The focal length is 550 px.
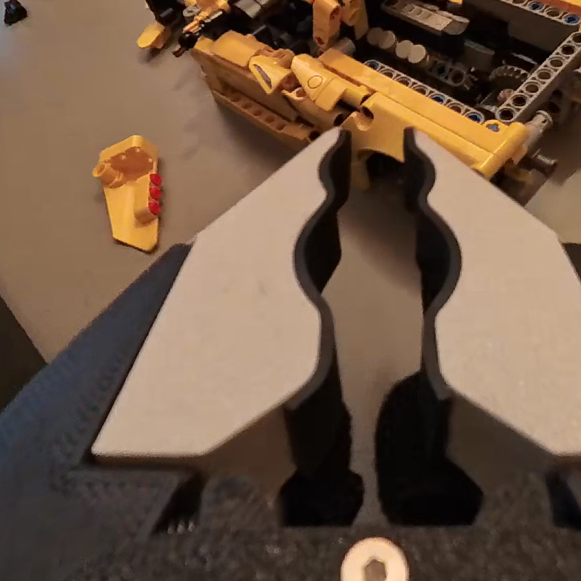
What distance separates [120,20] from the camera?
33.1 cm

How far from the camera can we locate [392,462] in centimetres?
17.8

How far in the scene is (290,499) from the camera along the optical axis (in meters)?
0.183

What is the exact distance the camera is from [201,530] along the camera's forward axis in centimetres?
6.5

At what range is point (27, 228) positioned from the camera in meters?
0.265

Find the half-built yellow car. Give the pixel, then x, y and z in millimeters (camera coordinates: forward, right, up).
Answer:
(396, 26), at (212, 46, 112)

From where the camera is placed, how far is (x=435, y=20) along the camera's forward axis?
197mm

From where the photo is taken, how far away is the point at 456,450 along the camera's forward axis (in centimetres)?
7.4

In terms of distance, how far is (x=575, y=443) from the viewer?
0.208ft
